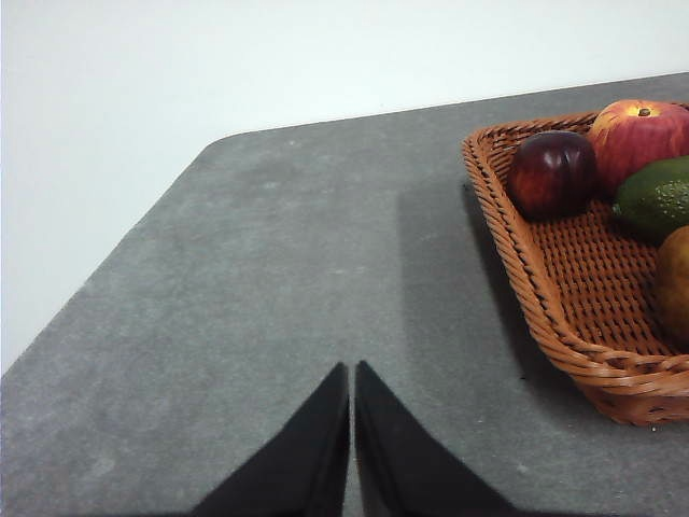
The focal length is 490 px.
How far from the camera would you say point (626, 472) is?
21.4cm

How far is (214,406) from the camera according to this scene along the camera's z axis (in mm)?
282

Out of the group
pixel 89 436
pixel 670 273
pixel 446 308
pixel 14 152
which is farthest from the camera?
pixel 14 152

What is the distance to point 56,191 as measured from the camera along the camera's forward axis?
2.596 ft

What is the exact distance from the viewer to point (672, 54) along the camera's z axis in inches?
26.04

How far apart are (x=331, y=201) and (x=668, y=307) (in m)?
0.313

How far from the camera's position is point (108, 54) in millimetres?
695

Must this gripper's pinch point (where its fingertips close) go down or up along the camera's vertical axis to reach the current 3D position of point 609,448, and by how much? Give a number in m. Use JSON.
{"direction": "down", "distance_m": 0.057}

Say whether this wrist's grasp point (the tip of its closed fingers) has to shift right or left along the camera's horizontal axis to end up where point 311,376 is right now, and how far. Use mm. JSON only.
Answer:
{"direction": "left", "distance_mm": 25}

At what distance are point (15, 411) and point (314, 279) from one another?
210 millimetres

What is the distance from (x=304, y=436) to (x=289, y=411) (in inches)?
7.64

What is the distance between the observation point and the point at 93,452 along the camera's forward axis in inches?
10.52

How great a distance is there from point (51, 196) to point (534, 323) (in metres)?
0.821

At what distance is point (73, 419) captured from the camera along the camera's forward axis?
0.955 ft

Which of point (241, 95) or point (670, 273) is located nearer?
point (670, 273)

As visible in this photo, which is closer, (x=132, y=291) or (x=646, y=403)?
(x=646, y=403)

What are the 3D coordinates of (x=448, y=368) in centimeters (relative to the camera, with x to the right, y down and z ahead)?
(5.5, 6.3, 27.9)

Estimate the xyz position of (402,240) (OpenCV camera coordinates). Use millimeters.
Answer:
(41, -15, 406)

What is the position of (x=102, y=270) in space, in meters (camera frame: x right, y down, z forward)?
(-0.224, 0.011, 0.441)

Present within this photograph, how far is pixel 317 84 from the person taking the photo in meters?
0.695

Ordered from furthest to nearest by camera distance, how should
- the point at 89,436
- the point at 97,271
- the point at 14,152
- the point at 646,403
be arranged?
the point at 14,152 > the point at 97,271 > the point at 89,436 > the point at 646,403

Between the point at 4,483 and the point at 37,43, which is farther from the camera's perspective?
the point at 37,43

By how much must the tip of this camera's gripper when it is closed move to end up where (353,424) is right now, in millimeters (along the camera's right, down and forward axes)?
(-1, 14, 7)

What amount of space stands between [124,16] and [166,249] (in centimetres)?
41.1

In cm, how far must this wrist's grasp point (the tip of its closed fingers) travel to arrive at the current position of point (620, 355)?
12.1

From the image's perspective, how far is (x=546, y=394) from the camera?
0.254 m

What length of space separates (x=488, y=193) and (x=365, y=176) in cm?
23.3
